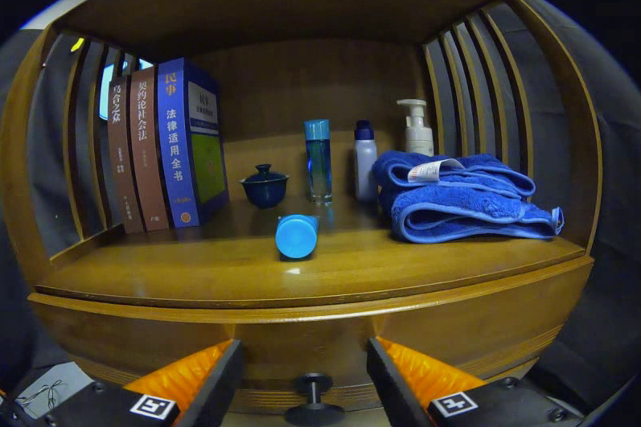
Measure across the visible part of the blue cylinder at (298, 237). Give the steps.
True size ≈ 3.1 cm
Edges: (275, 237), (317, 237)
Apparent size = 317 − 275 = 42 px
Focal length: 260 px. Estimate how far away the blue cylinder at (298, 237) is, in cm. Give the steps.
Depth = focal length × true size ÷ apparent size = 260 × 3.1 ÷ 42 = 19.2 cm
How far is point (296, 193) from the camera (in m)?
0.470
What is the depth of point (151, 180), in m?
0.299
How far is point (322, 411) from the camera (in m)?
0.101
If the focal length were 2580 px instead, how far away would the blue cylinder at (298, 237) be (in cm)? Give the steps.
Depth = focal length × true size ÷ apparent size = 2580 × 3.1 ÷ 42 = 190.4 cm
